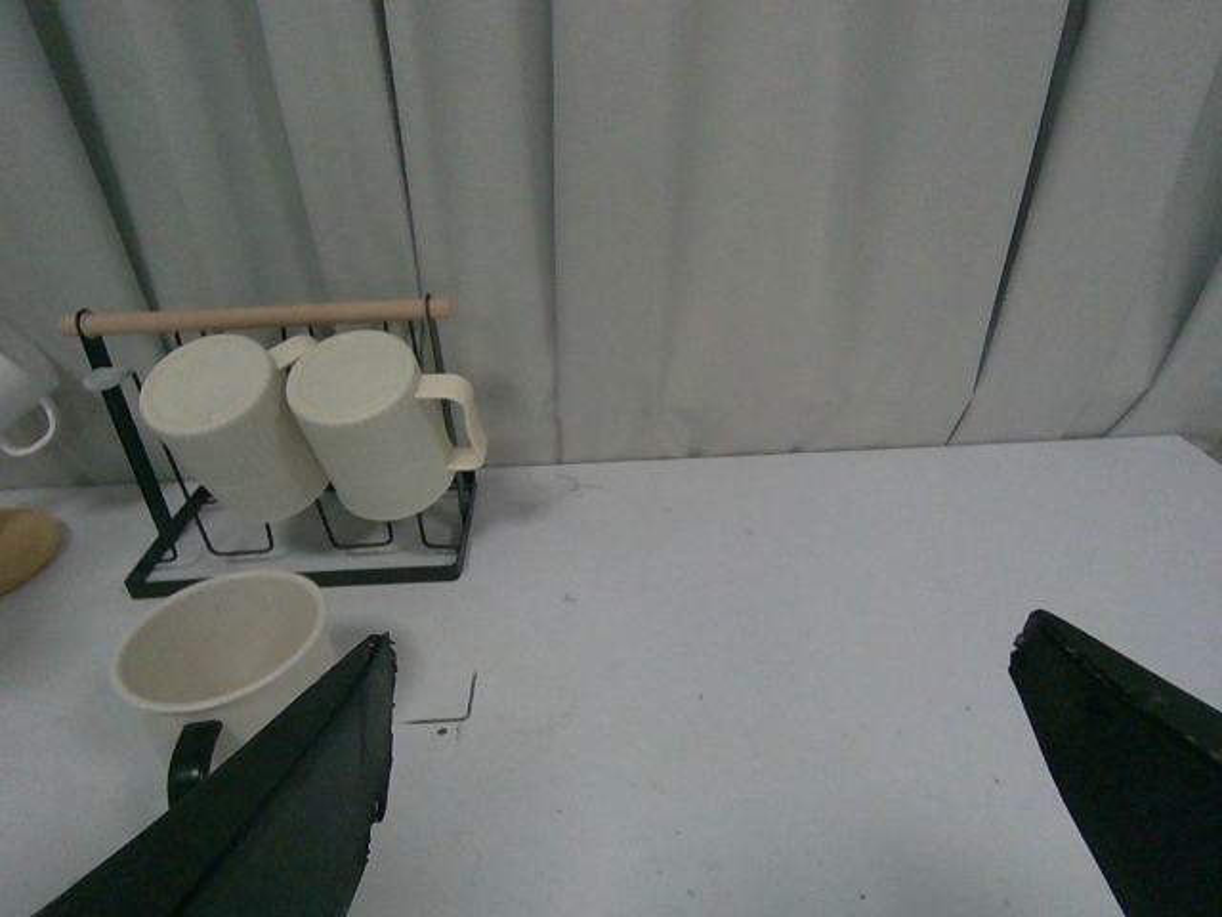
1. is the cup located at (363,400) thinner than 4.1 cm across
no
